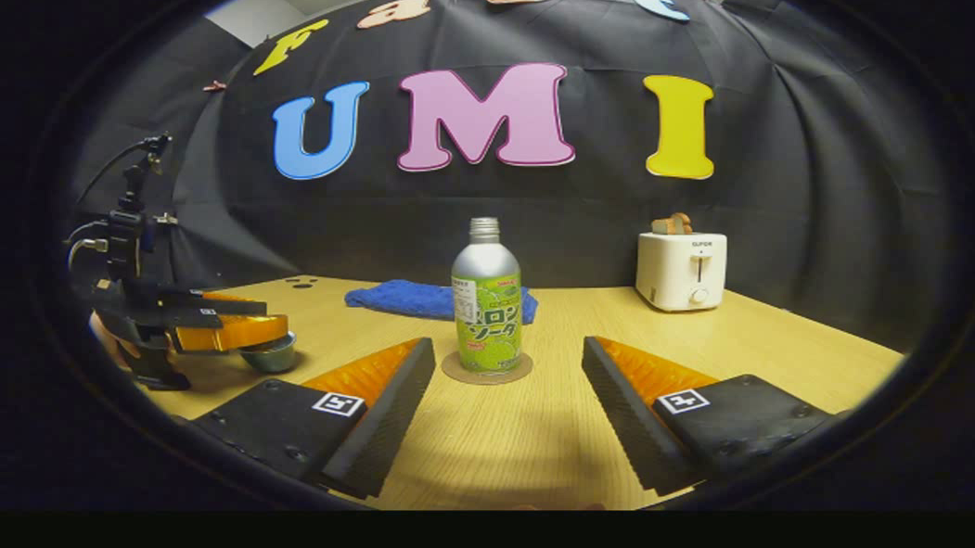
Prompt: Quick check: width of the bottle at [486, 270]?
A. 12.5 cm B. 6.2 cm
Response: B

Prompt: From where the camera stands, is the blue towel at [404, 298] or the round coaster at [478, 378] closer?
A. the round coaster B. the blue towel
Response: A

